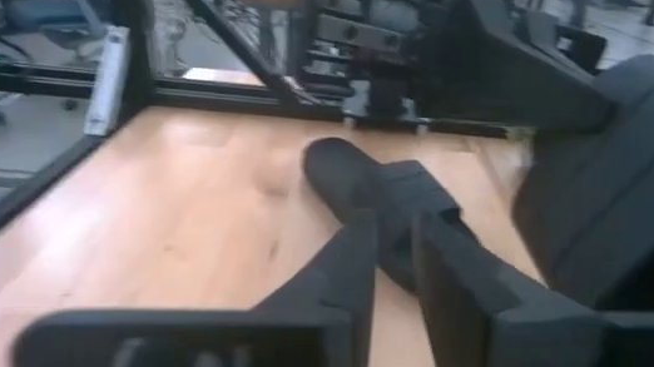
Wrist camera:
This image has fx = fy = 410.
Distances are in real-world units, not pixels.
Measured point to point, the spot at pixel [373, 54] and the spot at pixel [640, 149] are 11.2 cm apart.
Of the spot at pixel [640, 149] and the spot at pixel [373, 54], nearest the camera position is the spot at pixel [640, 149].
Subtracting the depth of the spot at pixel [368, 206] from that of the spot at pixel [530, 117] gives -19.0 cm.
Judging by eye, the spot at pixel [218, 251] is 35.3 cm from the camera.
